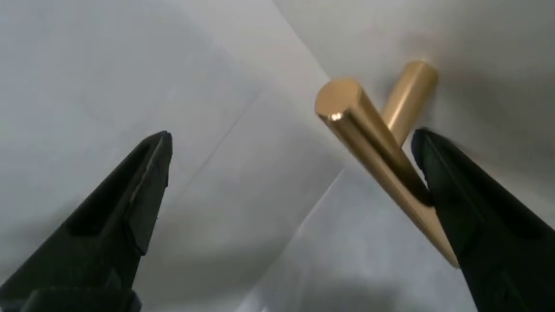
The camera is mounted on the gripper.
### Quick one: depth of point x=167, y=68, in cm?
50.5

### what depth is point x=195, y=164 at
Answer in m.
0.611

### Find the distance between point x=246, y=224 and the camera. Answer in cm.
75.7

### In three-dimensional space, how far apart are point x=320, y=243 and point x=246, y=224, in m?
0.235

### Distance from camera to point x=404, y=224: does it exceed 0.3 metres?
yes

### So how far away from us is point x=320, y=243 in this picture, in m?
0.875

